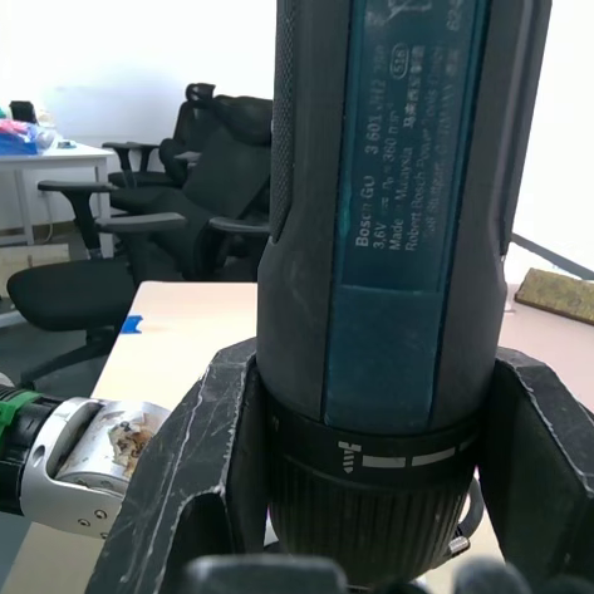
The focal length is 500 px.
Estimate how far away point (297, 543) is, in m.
0.083
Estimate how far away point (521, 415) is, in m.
0.069
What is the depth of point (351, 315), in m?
0.064
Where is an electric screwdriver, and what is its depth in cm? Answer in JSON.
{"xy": [403, 97], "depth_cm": 5.8}
